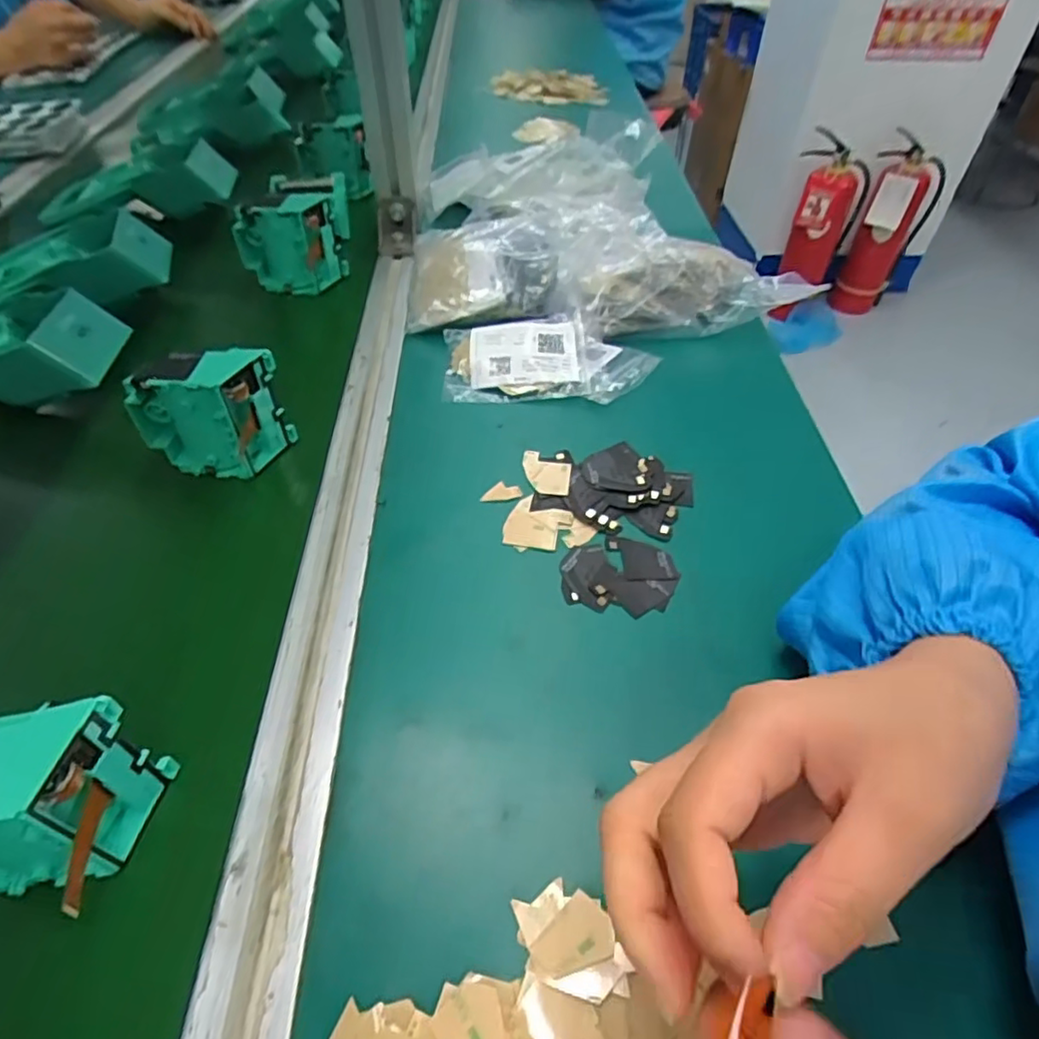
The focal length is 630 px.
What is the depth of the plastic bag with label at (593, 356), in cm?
47.0
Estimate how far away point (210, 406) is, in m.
0.369
